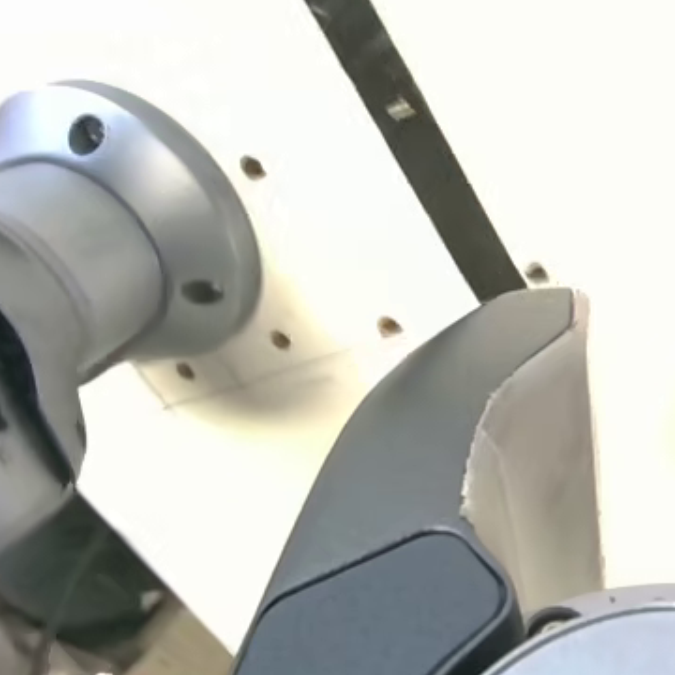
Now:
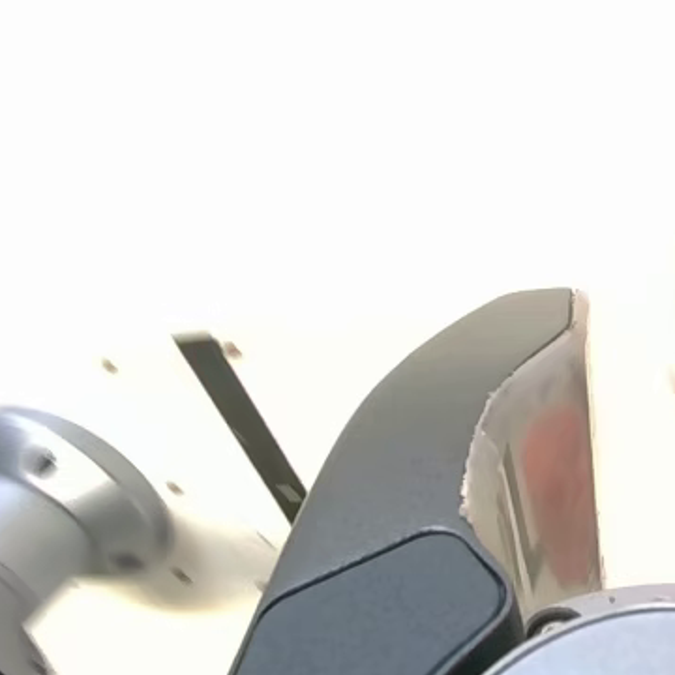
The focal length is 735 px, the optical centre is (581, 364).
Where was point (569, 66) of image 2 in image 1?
out of view
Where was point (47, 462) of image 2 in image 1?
[90, 130]
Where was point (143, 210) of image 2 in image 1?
out of view
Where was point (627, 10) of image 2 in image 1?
out of view
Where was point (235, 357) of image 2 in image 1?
out of view
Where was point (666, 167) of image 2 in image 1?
out of view
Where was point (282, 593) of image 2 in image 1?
on the gripper
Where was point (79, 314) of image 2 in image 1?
out of view
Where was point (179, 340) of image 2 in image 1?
out of view
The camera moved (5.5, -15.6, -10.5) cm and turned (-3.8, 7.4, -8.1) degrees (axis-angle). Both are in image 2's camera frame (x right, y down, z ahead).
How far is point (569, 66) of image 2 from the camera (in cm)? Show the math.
Same point in image 1: out of view, so can't triangulate
Depth by eye ≈ 18.8 cm
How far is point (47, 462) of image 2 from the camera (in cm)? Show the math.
Same point in image 1: (90, 130)
Lens distortion: too large to triangulate
Depth by eye ≈ 31.3 cm
